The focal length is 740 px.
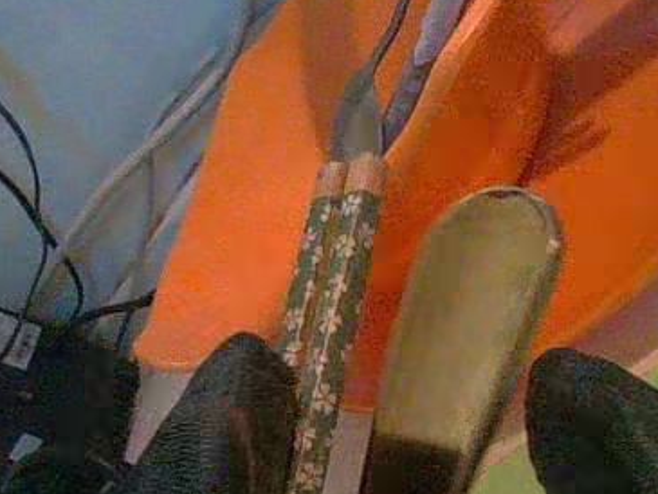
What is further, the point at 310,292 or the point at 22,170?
the point at 22,170

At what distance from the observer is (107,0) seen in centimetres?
38.6

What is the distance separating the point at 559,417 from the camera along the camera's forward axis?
0.088 meters

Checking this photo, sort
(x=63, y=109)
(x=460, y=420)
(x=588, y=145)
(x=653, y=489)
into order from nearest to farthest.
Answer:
(x=653, y=489) < (x=460, y=420) < (x=588, y=145) < (x=63, y=109)

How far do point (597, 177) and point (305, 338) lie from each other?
0.099 meters

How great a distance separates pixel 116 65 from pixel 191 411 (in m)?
0.360

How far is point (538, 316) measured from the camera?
0.096m

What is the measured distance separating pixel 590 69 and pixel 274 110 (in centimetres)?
13.5

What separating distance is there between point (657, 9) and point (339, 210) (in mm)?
122

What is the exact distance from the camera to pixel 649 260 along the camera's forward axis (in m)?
0.132

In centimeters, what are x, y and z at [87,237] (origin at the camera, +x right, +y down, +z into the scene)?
(-15.0, -0.5, 46.0)

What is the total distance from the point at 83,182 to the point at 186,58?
3.98 inches

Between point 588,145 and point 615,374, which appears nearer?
point 615,374

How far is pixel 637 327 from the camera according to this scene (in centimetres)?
14.8

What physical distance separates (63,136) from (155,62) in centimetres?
7.1

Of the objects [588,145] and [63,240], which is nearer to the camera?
[588,145]

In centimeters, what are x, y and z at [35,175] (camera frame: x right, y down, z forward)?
(-17.1, -4.1, 43.6)

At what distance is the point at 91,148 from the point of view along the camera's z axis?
0.431 meters

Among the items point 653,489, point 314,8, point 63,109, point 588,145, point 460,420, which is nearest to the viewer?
point 653,489

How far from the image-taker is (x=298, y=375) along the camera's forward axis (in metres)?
0.108

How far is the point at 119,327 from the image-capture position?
1.580ft

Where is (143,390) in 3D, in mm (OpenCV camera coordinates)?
(-115, 90, 451)

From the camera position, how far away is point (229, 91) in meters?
0.317
